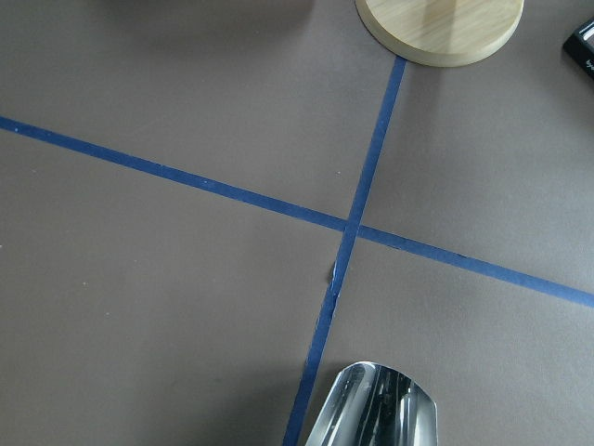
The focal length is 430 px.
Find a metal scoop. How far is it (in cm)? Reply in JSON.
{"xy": [376, 406], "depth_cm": 30.0}
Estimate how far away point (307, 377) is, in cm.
31.7
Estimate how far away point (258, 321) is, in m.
0.325
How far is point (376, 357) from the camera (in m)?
0.321
